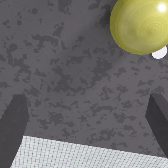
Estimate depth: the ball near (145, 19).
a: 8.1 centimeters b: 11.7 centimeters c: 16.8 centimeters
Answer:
c
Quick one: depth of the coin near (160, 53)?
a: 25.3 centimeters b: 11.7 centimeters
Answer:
a
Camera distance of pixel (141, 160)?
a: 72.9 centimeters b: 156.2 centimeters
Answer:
b
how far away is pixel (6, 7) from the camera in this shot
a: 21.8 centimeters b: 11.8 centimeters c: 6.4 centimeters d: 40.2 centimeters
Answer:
a
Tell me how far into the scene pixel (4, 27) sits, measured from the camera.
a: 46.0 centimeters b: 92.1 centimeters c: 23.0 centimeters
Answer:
c
